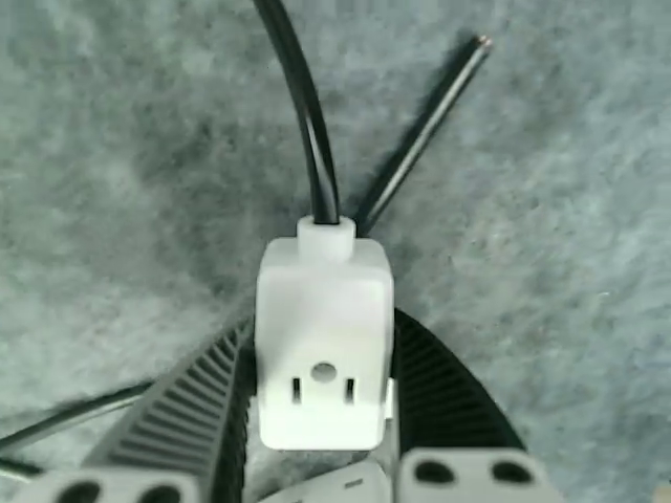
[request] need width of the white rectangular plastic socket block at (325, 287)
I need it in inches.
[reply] 1.2 in.
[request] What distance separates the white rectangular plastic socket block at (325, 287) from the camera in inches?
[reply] 4.0 in.
